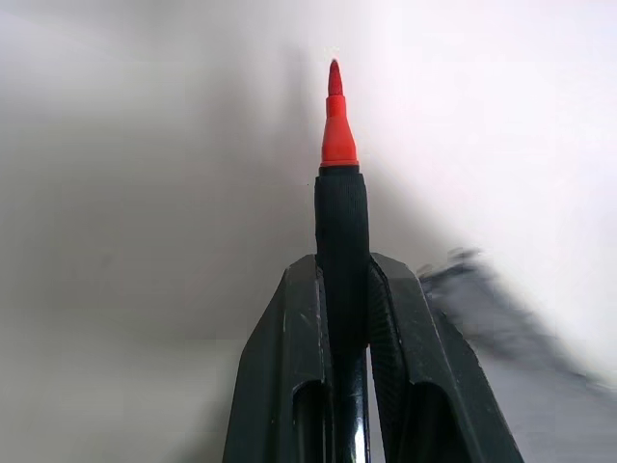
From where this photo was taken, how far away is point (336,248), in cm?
~8.9 centimeters

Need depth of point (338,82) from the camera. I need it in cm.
~10.0 centimeters

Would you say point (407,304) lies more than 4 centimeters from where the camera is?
yes

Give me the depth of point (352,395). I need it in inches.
~3.4 inches

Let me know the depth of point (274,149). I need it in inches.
~4.8 inches

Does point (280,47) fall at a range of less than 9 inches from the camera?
yes

